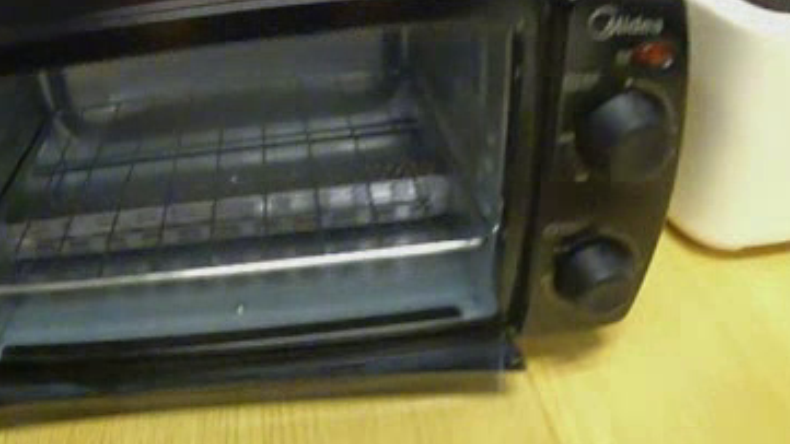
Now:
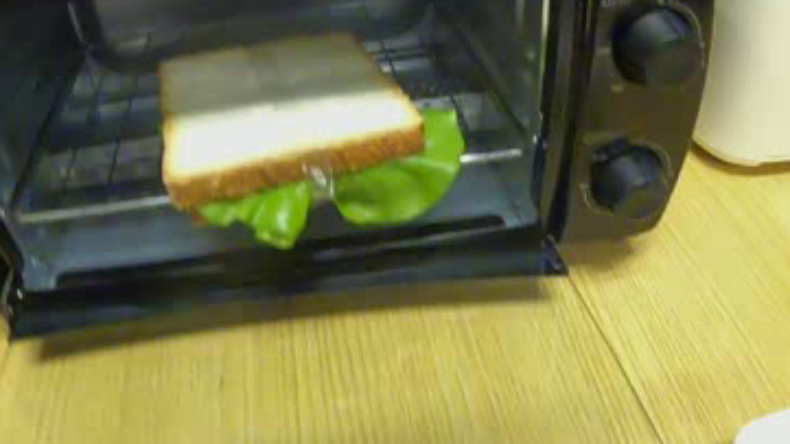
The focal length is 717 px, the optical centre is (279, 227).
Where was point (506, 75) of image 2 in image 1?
[469, 159]
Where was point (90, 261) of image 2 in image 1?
[38, 336]
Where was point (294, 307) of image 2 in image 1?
[241, 394]
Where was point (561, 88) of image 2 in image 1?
[522, 175]
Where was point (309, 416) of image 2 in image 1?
out of view
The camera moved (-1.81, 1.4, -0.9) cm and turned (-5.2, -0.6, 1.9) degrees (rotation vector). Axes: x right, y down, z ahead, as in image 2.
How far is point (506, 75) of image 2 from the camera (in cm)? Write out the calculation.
In image 1: (469, 159)
Lens distortion: too large to triangulate
Depth by eye ≈ 31.5 cm
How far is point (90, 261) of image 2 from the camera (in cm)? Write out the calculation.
In image 1: (38, 336)
Lens distortion: too large to triangulate
Depth by eye ≈ 33.2 cm
